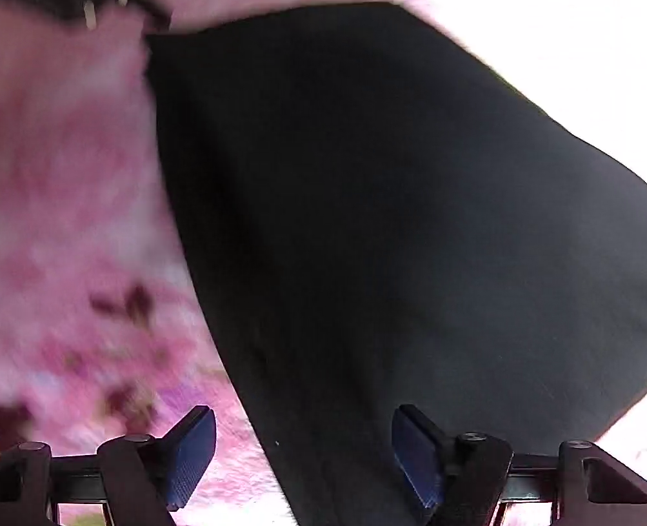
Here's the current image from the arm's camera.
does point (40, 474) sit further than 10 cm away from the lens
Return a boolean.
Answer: false
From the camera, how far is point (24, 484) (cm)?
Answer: That's 6.3 cm.
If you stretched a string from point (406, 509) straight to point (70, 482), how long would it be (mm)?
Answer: 174 mm or so.
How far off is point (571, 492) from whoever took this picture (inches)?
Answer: 2.6 in, roughly.
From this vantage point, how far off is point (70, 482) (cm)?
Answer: 7.3 cm from the camera.
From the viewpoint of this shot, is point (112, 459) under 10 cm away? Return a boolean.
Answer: true
